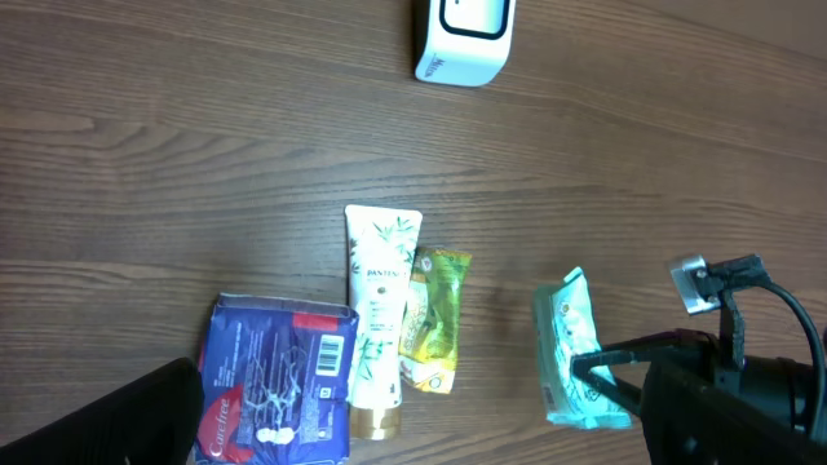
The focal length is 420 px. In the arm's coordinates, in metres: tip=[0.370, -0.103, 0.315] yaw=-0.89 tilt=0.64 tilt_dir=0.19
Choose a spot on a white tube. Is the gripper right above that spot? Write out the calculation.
White tube: pixel (383, 227)
Spot straight below the gripper: (304, 303)
Gap right in the image ≈ 0.074 m
Gap up in the image ≈ 0.072 m
Image right, in the arm's axes = (cos(yaw), sin(yaw)) = (cos(-0.89), sin(-0.89)) = (0.629, -0.777)
Image up, in the arm's axes = (-sin(yaw), cos(yaw)) = (0.777, 0.629)
Move = gap right × image right + gap up × image up = 0.074 × (0.629, -0.777) + 0.072 × (0.777, 0.629) = (0.102, -0.012) m
Target = tip + move = (0.370, -0.103) + (0.102, -0.012) = (0.472, -0.115) m
Length of the move = √(0.102² + (-0.012)²) = 0.103 m
Lined up (within 0.02 m)? 0.103 ≥ 0.02, so no
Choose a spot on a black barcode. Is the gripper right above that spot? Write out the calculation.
Black barcode: pixel (328, 362)
Spot straight below the gripper: (304, 303)
Gap right in the image ≈ 0.019 m
Gap up in the image ≈ -0.048 m
Image right, in the arm's axes = (cos(yaw), sin(yaw)) = (cos(-0.89), sin(-0.89)) = (0.629, -0.777)
Image up, in the arm's axes = (-sin(yaw), cos(yaw)) = (0.777, 0.629)
Move = gap right × image right + gap up × image up = 0.019 × (0.629, -0.777) + (-0.048) × (0.777, 0.629) = (-0.025, -0.045) m
Target = tip + move = (0.370, -0.103) + (-0.025, -0.045) = (0.345, -0.148) m
Length of the move = √((-0.025)² + (-0.045)²) = 0.051 m
Lined up (within 0.02 m)? 0.051 ≥ 0.02, so no
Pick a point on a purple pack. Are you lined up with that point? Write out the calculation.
Purple pack: pixel (277, 354)
Spot straight below the gripper: (304, 303)
Gap right in the image ≈ -0.022 m
Gap up in the image ≈ -0.039 m
Image right, in the arm's axes = (cos(yaw), sin(yaw)) = (cos(-0.89), sin(-0.89)) = (0.629, -0.777)
Image up, in the arm's axes = (-sin(yaw), cos(yaw)) = (0.777, 0.629)
Move = gap right × image right + gap up × image up = -0.022 × (0.629, -0.777) + (-0.039) × (0.777, 0.629) = (-0.044, -0.007) m
Target = tip + move = (0.370, -0.103) + (-0.044, -0.007) = (0.326, -0.110) m
Length of the move = √((-0.044)² + (-0.007)²) = 0.045 m
Lined up (within 0.02 m)? 0.045 ≥ 0.02, so no
